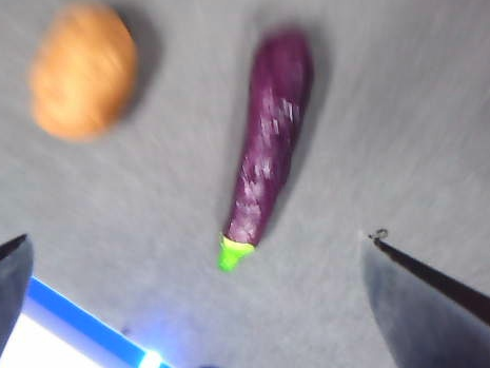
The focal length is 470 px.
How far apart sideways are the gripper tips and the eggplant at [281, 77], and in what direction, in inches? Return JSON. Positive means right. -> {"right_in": 2.0}
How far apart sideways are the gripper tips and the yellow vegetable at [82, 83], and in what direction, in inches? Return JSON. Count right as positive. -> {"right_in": -3.0}
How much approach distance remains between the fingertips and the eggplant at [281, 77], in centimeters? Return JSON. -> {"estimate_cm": 17.8}
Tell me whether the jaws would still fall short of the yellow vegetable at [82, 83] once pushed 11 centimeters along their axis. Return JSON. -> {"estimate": true}
